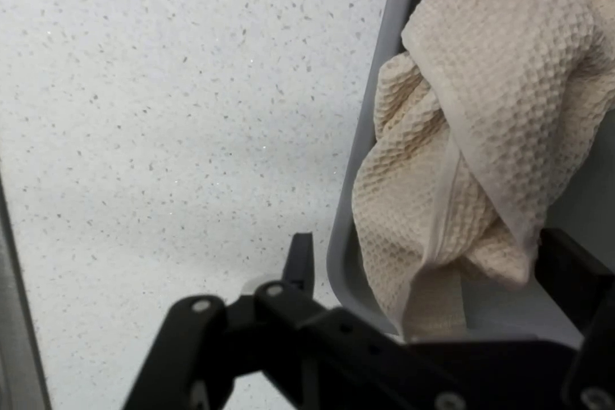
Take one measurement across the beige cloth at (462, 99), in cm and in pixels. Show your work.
True size ≈ 10.1 cm
Edge pixels: (399, 53), (570, 179)
Apparent size = √((570 − 399)² + (179 − 53)²) = 212 px
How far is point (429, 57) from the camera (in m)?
0.189
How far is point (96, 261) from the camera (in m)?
0.307
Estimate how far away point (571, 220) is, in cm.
26.3
